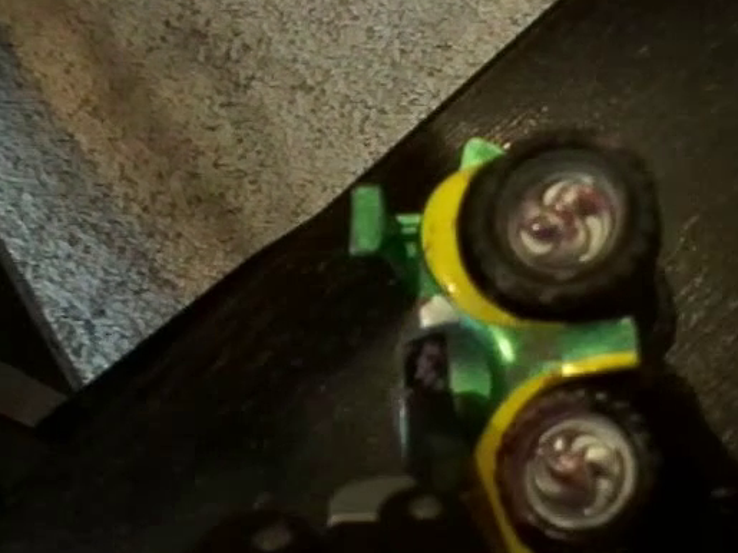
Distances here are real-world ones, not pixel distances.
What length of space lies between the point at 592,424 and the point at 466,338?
2.4cm

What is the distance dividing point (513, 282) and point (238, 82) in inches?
27.17

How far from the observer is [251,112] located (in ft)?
2.59

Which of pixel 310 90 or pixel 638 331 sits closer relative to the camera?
pixel 638 331

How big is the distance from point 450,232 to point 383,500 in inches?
1.63

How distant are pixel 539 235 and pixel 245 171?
643 mm

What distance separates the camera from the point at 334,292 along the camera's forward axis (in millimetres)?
261

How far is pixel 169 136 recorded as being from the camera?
806 millimetres

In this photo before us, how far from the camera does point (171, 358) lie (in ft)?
0.88

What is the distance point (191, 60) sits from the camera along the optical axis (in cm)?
82.9

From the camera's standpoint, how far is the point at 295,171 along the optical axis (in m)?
0.76

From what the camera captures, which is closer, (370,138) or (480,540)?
(480,540)

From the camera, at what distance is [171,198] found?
0.78 meters

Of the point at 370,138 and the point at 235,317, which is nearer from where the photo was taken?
the point at 235,317

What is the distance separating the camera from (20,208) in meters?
0.82

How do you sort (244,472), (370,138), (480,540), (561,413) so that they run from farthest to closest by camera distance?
(370,138), (244,472), (561,413), (480,540)

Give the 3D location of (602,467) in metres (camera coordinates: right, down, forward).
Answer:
(0.031, 0.025, 0.138)

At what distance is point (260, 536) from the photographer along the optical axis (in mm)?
116

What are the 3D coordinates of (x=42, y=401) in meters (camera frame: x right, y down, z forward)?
(-0.167, 0.064, 0.531)

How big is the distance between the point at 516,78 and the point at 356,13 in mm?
552

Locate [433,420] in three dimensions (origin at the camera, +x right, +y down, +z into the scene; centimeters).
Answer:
(0.9, 2.1, 15.3)

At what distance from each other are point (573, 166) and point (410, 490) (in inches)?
1.97

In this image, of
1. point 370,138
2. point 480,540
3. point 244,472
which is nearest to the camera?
point 480,540
